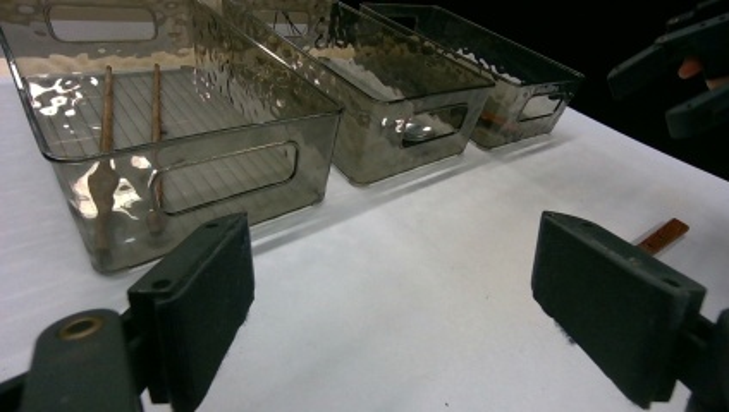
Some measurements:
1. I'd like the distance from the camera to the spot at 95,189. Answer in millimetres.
165 millimetres.
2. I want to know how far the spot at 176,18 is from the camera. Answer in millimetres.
371 millimetres.
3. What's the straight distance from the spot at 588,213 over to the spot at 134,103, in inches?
16.9 inches.
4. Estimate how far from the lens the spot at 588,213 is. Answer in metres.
0.354 metres.
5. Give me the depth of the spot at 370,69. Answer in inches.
18.5 inches.
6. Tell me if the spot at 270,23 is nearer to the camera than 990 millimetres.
Yes.
